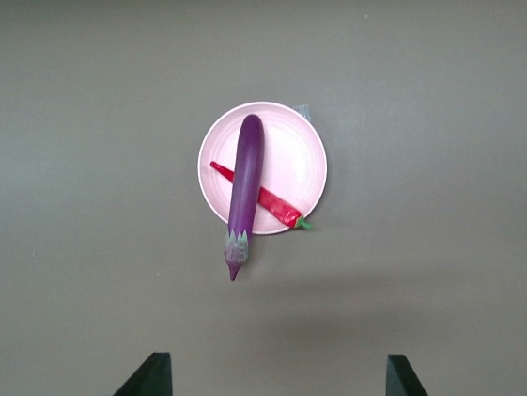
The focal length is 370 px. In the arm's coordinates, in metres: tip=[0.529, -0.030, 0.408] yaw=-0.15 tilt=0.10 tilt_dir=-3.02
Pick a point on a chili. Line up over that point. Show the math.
Chili: pixel (267, 199)
Where the gripper would land: (322, 233)
Offset right in the picture ≈ -0.083 m
Offset up in the picture ≈ 0.054 m
Picture right, in the arm's axes = (cos(yaw), sin(yaw)) = (cos(-0.15), sin(-0.15)) = (0.989, -0.149)
Picture up, in the arm's axes = (-sin(yaw), cos(yaw)) = (0.149, 0.989)
Move = offset right × picture right + offset up × picture up = -0.083 × (0.989, -0.149) + 0.054 × (0.149, 0.989) = (-0.074, 0.066) m
Goal = tip + move = (0.529, -0.030) + (-0.074, 0.066) = (0.455, 0.036) m
Distance to move = √((-0.074)² + 0.066²) = 0.099 m
Lined up before the move (within 0.02 m)? 0.099 ≥ 0.02, so no
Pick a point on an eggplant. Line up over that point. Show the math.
Eggplant: pixel (243, 187)
Where the gripper would land: (322, 233)
Offset right in the picture ≈ -0.109 m
Offset up in the picture ≈ 0.074 m
Picture right, in the arm's axes = (cos(yaw), sin(yaw)) = (cos(-0.15), sin(-0.15)) = (0.989, -0.149)
Picture up, in the arm's axes = (-sin(yaw), cos(yaw)) = (0.149, 0.989)
Move = offset right × picture right + offset up × picture up = -0.109 × (0.989, -0.149) + 0.074 × (0.149, 0.989) = (-0.097, 0.089) m
Goal = tip + move = (0.529, -0.030) + (-0.097, 0.089) = (0.432, 0.059) m
Distance to move = √((-0.097)² + 0.089²) = 0.132 m
Lined up before the move (within 0.02 m)? 0.132 ≥ 0.02, so no
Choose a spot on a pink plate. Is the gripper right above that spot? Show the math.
Pink plate: pixel (302, 153)
Where the gripper would land: (322, 233)
Offset right in the picture ≈ -0.031 m
Offset up in the picture ≈ 0.124 m
Picture right, in the arm's axes = (cos(yaw), sin(yaw)) = (cos(-0.15), sin(-0.15)) = (0.989, -0.149)
Picture up, in the arm's axes = (-sin(yaw), cos(yaw)) = (0.149, 0.989)
Move = offset right × picture right + offset up × picture up = -0.031 × (0.989, -0.149) + 0.124 × (0.149, 0.989) = (-0.012, 0.127) m
Goal = tip + move = (0.529, -0.030) + (-0.012, 0.127) = (0.517, 0.097) m
Distance to move = √((-0.012)² + 0.127²) = 0.128 m
Lined up (within 0.02 m)? 0.128 ≥ 0.02, so no
